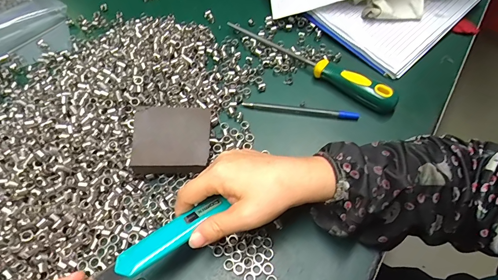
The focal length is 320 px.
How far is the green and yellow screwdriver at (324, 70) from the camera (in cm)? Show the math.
Edge pixels: (228, 22), (396, 106)
Real span across the line of sight: about 24.4 cm
Span in pixels = sqrt((396 - 228)^2 + (106 - 22)^2) = 188 px
Distance from the camera = focal length * real span / span in pixels = 320 * 24.4 / 188 = 41.5 cm
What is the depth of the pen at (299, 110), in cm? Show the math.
Edge pixels: (240, 103), (359, 117)
Real span across the line of sight: about 14.6 cm
Span in pixels = sqrt((359 - 240)^2 + (117 - 103)^2) = 120 px
Distance from the camera = focal length * real span / span in pixels = 320 * 14.6 / 120 = 38.9 cm
